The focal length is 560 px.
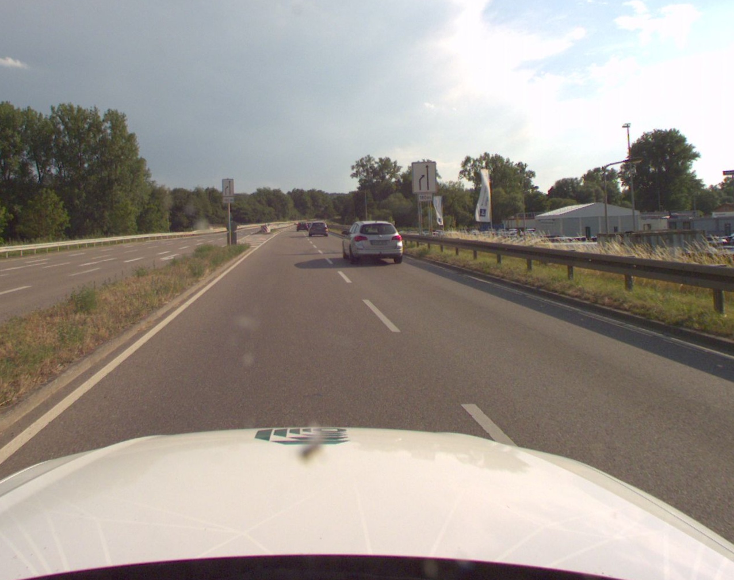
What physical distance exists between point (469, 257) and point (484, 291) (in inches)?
286

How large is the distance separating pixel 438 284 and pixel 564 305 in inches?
146

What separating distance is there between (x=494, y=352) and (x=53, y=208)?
71483mm

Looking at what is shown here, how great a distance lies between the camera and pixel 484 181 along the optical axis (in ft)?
141

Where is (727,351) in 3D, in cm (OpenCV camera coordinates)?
(390, 61, 691)

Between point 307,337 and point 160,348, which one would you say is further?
point 307,337

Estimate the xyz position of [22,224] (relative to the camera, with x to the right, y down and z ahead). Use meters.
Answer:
(-43.51, -7.87, 64.66)

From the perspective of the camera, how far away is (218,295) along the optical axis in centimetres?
1150

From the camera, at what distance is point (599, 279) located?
1223 centimetres

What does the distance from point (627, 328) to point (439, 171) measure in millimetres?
21558

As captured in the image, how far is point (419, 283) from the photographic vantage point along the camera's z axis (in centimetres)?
1356

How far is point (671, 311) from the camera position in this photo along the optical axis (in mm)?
8436

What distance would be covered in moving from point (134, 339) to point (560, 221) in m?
79.0

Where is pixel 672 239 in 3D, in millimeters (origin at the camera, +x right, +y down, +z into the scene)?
(11337, -2015, 22826)

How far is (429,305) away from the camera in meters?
10.1

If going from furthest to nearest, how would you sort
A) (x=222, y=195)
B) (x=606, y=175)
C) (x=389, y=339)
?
(x=222, y=195) > (x=606, y=175) > (x=389, y=339)

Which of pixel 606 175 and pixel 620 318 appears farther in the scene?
pixel 606 175

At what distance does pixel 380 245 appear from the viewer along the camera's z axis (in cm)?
1816

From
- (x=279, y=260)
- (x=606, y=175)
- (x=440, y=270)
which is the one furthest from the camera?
(x=606, y=175)

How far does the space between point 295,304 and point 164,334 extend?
3.27m

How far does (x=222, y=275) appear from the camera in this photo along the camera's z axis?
50.5 ft

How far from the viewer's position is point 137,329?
7477mm

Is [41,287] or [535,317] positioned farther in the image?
[41,287]
